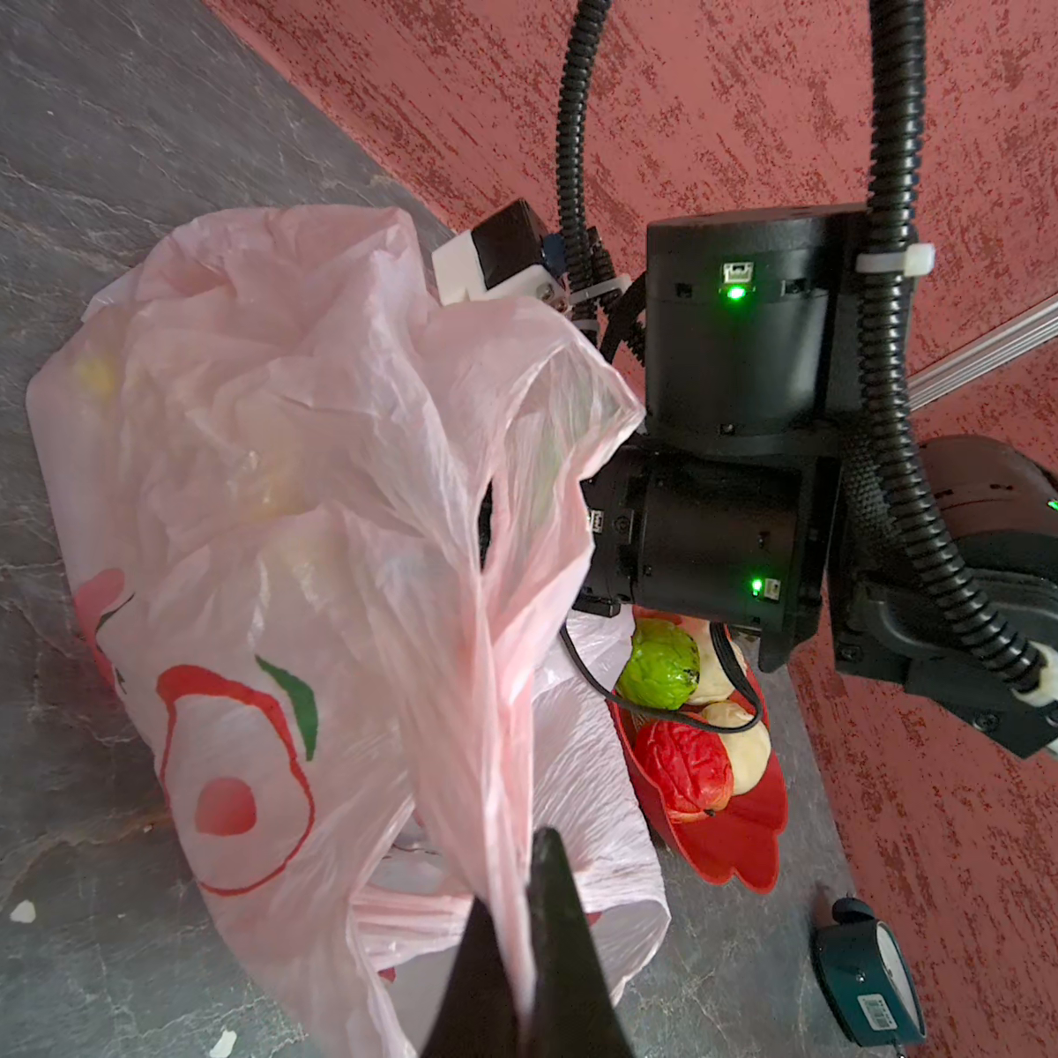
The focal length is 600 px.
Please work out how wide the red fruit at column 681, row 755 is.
Roughly 5.8 cm
